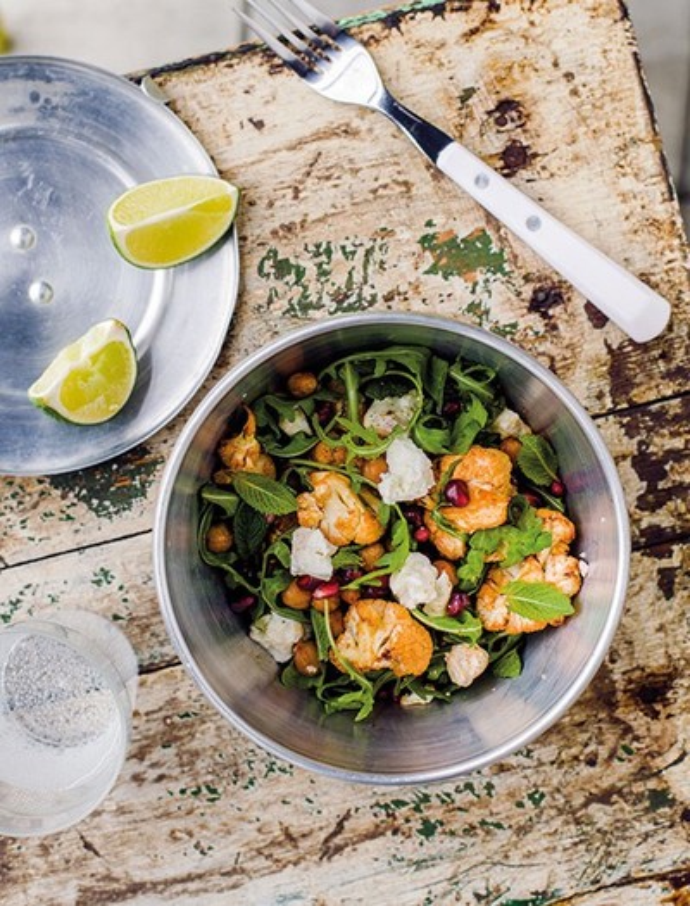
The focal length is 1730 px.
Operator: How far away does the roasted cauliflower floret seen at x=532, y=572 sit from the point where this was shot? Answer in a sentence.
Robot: Seen from the camera, the roasted cauliflower floret seen at x=532, y=572 lies at a depth of 0.681 m.
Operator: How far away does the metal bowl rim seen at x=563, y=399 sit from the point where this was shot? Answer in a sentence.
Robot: Seen from the camera, the metal bowl rim seen at x=563, y=399 lies at a depth of 0.644 m.
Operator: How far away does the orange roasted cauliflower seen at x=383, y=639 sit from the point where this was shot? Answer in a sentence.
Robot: Seen from the camera, the orange roasted cauliflower seen at x=383, y=639 lies at a depth of 0.671 m.
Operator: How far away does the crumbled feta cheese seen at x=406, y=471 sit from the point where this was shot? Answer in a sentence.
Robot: Seen from the camera, the crumbled feta cheese seen at x=406, y=471 lies at a depth of 0.670 m.
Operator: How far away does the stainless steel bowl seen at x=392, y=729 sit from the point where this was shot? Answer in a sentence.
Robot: Seen from the camera, the stainless steel bowl seen at x=392, y=729 lies at a depth of 0.692 m.
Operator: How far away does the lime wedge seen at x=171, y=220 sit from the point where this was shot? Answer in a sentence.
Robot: Seen from the camera, the lime wedge seen at x=171, y=220 lies at a depth of 0.695 m.
